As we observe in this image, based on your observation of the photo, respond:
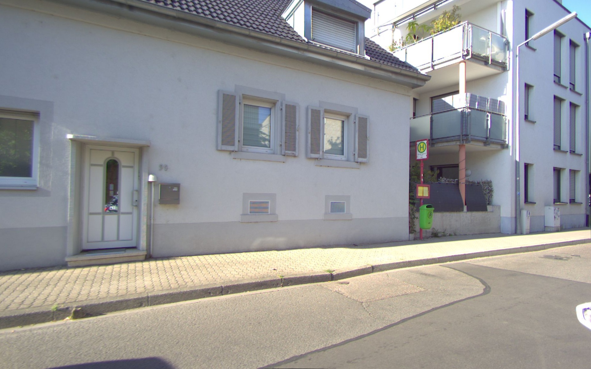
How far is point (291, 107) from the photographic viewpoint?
7.34m

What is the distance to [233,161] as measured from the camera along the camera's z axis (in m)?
6.77

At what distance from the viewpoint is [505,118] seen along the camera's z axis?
1177cm

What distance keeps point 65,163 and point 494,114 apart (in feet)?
44.1

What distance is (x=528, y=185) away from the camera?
12748 mm

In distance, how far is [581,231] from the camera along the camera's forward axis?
11.3 m

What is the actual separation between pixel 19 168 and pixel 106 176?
4.18ft

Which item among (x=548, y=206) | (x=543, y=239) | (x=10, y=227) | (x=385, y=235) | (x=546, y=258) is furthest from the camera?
(x=548, y=206)

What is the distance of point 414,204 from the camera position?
32.9 ft

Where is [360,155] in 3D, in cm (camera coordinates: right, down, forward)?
(175, -84, 847)

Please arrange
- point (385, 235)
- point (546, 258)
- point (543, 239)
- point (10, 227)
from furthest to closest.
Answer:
point (543, 239) → point (385, 235) → point (546, 258) → point (10, 227)

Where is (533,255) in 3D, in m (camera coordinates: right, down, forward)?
(5.44, 1.54, 7.00)

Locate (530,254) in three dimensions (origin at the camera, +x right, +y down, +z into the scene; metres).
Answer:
(5.49, 1.54, 7.15)

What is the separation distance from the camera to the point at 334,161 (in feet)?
26.3

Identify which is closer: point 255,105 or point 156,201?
point 156,201

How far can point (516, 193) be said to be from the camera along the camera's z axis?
477 inches

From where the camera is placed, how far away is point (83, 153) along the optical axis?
572 centimetres

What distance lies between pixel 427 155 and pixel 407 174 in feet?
16.5

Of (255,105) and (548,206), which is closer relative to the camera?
(255,105)

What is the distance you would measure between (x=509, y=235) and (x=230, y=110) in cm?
917

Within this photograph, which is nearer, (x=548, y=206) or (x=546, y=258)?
(x=546, y=258)

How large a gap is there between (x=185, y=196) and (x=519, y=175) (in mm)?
12824

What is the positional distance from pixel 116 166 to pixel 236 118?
259cm
